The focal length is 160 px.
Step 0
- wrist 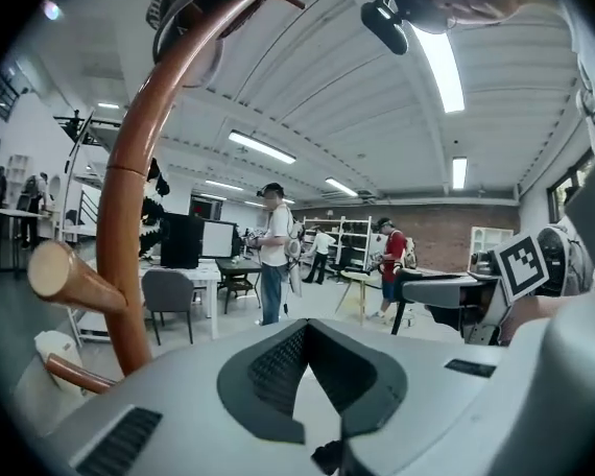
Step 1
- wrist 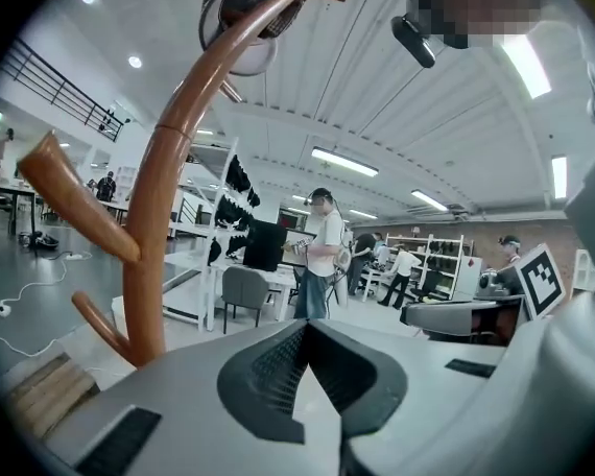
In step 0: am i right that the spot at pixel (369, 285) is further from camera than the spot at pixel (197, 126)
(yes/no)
yes
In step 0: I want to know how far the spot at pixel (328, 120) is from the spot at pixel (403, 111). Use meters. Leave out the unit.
1.05
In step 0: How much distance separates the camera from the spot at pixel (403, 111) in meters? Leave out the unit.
1.38
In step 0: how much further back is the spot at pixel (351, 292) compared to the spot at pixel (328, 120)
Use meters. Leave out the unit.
1.36
